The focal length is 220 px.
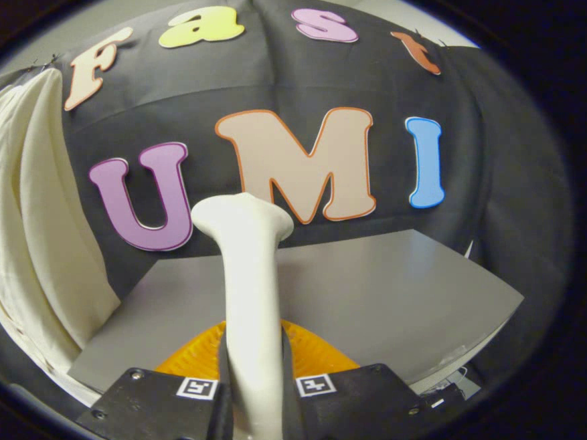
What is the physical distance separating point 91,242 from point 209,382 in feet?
0.749

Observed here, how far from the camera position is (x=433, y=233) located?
0.599 metres

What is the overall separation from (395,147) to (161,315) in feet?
1.963

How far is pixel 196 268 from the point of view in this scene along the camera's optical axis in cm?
31.5

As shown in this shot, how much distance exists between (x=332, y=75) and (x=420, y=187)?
1.296ft

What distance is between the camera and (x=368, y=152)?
0.471 m

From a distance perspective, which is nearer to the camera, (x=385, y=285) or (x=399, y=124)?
(x=385, y=285)

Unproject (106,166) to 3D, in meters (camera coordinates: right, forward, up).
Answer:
(-0.430, 0.364, 0.158)

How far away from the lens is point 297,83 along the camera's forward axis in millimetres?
395

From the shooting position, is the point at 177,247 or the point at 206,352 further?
the point at 177,247

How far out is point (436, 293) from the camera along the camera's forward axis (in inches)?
8.23

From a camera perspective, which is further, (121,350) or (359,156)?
(359,156)

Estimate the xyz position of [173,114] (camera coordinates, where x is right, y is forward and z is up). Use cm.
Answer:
(-23.9, 36.3, 26.4)

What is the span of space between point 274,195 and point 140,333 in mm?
379

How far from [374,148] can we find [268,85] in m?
0.287

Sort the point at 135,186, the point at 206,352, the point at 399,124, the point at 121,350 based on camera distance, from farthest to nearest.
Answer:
the point at 399,124 → the point at 135,186 → the point at 121,350 → the point at 206,352

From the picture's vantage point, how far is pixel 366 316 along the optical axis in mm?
191

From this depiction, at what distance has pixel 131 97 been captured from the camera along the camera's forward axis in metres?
0.321

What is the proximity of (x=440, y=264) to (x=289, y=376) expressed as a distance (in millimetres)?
306

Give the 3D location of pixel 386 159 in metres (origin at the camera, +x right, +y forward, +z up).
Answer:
(0.232, 0.486, 0.170)

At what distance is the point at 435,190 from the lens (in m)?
0.543

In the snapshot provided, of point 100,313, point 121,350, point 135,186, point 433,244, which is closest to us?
point 121,350

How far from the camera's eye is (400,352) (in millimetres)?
135
